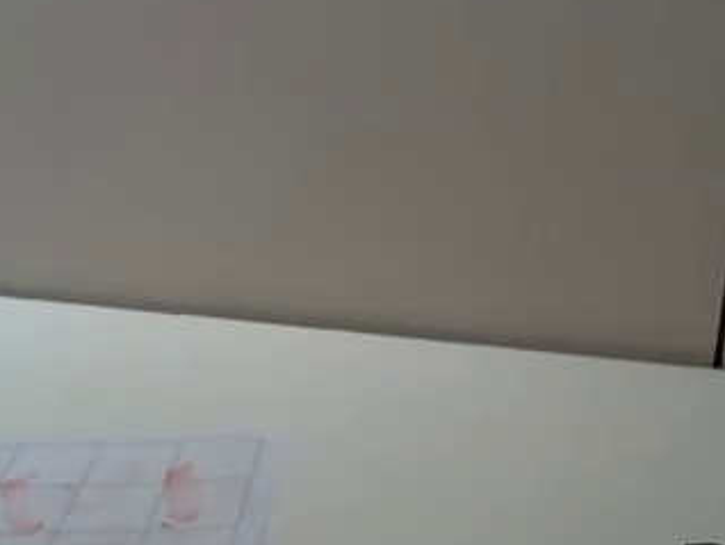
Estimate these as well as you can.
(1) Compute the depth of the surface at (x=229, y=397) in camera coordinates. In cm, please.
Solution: 47
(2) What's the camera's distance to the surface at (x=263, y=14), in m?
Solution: 0.47
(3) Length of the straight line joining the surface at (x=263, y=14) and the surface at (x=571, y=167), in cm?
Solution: 17
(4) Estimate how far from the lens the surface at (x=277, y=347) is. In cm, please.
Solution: 51
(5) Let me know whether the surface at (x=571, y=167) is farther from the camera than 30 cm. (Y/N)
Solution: Y
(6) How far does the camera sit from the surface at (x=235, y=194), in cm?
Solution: 52
